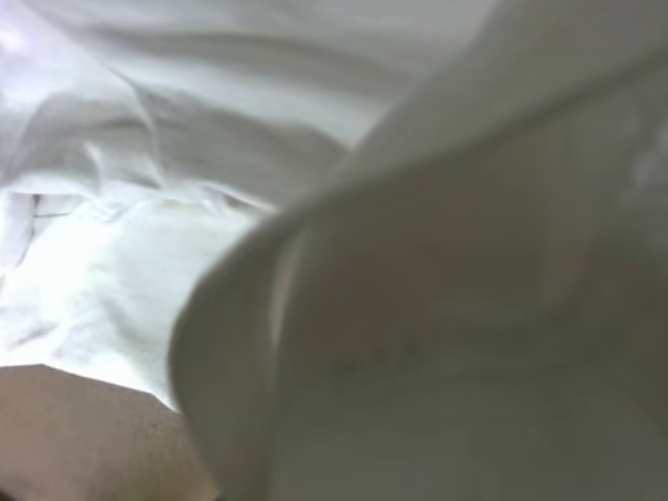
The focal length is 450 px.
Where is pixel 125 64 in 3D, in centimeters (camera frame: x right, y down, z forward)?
(-8.1, -7.2, 17.7)

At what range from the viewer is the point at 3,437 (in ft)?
1.08

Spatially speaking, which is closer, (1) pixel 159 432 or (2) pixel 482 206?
(2) pixel 482 206

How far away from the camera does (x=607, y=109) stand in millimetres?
109

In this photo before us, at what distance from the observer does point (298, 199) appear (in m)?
0.15

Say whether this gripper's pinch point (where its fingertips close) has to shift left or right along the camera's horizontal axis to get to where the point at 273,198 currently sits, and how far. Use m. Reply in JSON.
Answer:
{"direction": "left", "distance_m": 0.023}

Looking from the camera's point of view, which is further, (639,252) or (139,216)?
(139,216)

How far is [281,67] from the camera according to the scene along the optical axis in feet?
0.48

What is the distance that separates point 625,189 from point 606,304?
3.2 cm

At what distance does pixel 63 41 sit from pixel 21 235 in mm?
99

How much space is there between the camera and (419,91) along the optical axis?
0.13 metres

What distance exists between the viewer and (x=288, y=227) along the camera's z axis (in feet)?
0.53

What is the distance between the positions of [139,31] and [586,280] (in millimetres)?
176

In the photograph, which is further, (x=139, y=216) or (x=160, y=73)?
(x=139, y=216)

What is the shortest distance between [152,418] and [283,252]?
0.445 ft

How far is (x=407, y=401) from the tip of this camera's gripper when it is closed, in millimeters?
69

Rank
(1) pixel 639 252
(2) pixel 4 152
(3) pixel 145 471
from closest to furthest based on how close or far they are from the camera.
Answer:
(1) pixel 639 252 < (2) pixel 4 152 < (3) pixel 145 471

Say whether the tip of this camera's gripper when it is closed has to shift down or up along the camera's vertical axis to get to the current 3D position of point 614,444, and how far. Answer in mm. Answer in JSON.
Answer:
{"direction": "down", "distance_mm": 24}

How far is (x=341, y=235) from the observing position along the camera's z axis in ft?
0.50

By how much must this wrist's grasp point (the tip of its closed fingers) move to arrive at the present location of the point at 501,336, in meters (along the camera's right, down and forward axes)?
(0.050, -0.008, 0.045)

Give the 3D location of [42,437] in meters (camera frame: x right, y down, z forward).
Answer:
(-0.193, 0.124, 0.302)

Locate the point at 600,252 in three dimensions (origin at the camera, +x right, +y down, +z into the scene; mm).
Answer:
(73, 1, 120)

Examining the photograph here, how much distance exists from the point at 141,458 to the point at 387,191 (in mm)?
214

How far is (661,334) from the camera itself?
12.0 centimetres

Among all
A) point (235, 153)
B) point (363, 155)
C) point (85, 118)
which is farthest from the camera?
point (85, 118)

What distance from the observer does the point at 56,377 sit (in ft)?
0.89

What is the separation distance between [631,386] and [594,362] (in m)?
0.01
